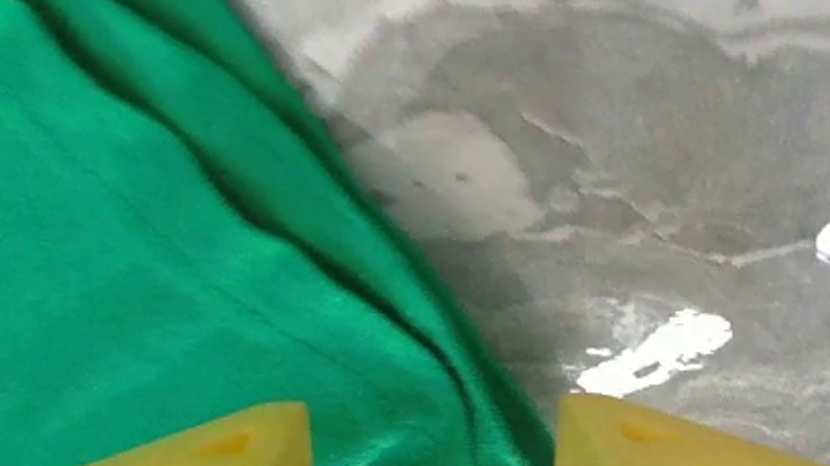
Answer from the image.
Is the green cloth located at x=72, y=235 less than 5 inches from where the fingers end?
yep
